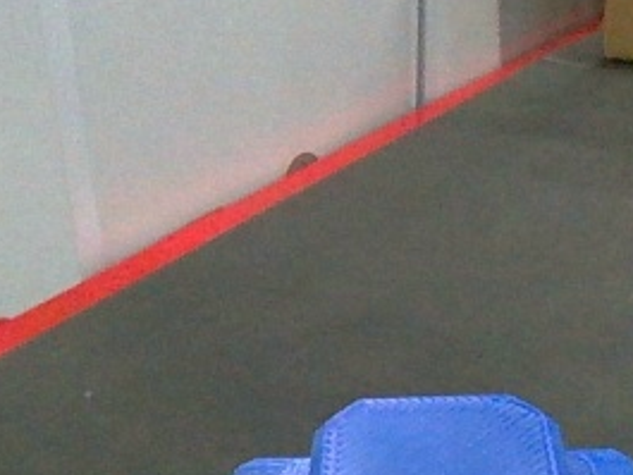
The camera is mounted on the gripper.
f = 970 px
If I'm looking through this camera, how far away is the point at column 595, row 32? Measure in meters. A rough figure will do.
about 1.67 m
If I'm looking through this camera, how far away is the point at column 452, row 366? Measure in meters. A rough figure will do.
about 0.63 m
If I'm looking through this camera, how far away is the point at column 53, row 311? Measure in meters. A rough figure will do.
about 0.74 m
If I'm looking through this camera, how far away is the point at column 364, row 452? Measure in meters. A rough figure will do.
about 0.07 m
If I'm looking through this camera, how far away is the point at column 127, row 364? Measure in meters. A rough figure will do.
about 0.65 m
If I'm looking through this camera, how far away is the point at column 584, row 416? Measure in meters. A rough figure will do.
about 0.57 m
